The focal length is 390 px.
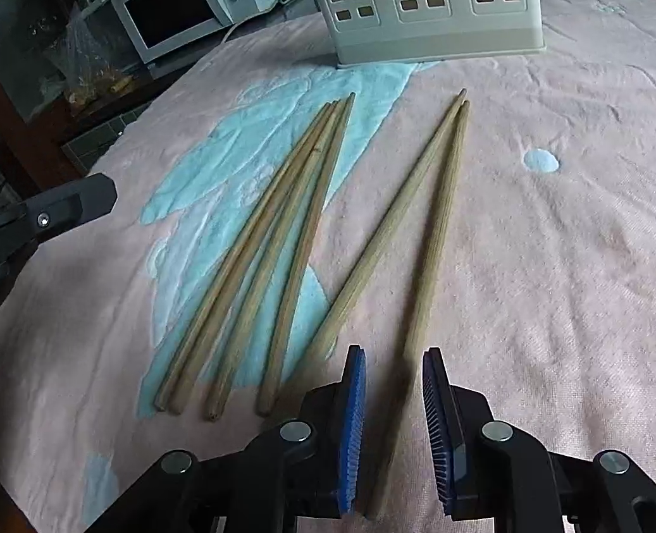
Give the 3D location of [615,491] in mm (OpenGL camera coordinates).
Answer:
(51, -43, -48)

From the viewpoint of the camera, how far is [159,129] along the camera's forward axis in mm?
416

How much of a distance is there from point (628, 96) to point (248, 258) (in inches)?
10.41

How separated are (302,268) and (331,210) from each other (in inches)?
1.65

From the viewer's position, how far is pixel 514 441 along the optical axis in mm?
69

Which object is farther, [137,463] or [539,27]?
[539,27]

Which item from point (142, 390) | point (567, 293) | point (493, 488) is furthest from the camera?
point (142, 390)

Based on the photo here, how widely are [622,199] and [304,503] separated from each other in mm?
181

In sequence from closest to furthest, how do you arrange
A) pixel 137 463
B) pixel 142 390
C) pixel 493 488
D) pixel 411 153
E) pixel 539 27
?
pixel 493 488
pixel 137 463
pixel 142 390
pixel 411 153
pixel 539 27

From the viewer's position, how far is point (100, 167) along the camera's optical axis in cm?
42.8

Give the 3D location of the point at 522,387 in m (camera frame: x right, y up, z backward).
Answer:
(0.066, -0.042, -0.118)

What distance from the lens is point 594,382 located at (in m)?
0.107

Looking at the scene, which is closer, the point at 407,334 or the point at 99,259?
the point at 407,334

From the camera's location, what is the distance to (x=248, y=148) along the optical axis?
295 millimetres

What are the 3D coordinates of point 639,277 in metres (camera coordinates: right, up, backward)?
(0.124, -0.005, -0.120)

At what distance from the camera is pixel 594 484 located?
0.180ft

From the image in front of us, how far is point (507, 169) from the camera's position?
0.598 feet

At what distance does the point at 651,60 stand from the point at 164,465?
384mm

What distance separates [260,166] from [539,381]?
225 millimetres

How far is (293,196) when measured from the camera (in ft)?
0.732

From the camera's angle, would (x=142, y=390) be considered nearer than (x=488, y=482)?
No

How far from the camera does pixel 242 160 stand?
0.934 feet

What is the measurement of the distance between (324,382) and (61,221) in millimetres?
127
